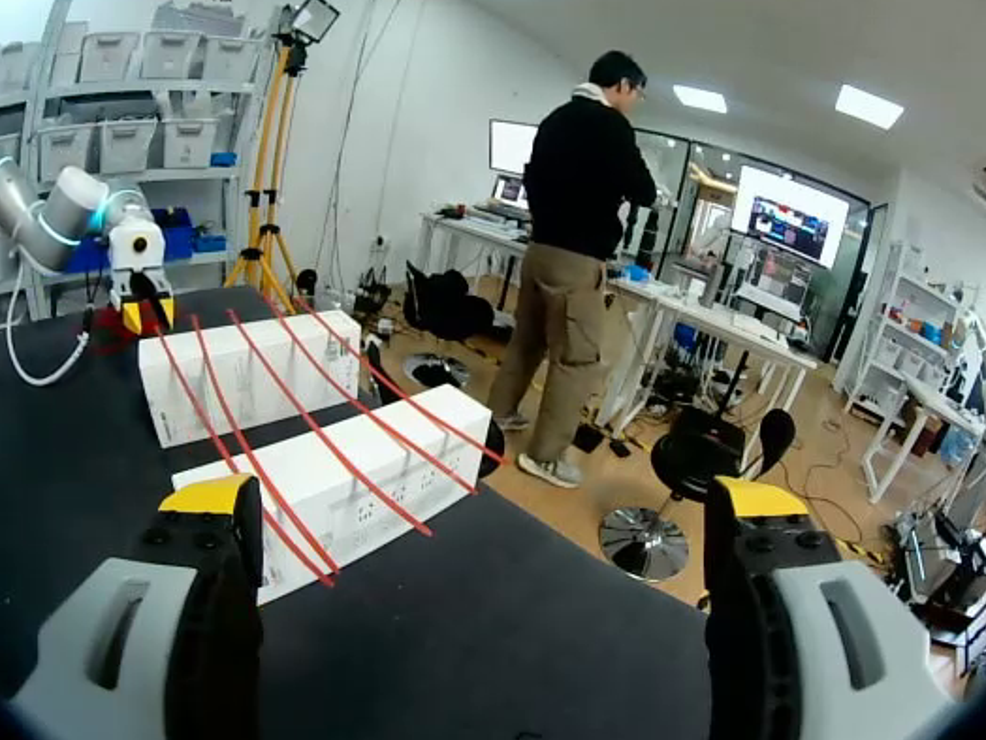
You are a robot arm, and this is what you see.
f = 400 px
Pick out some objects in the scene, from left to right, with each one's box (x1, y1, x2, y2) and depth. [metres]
white power strip box: [137, 311, 359, 448], 0.391 m
blue plastic bin: [152, 207, 194, 262], 1.388 m
white power strip box: [173, 386, 491, 604], 0.251 m
yellow tripod: [224, 38, 307, 313], 1.782 m
black swivel stool: [403, 262, 495, 388], 1.946 m
large display screen: [489, 121, 538, 177], 2.490 m
computer monitor: [493, 175, 529, 211], 2.598 m
white desk: [596, 279, 817, 475], 1.593 m
black swivel stool: [600, 409, 796, 582], 1.154 m
large display screen: [730, 166, 849, 267], 1.452 m
white desk: [736, 284, 802, 324], 1.595 m

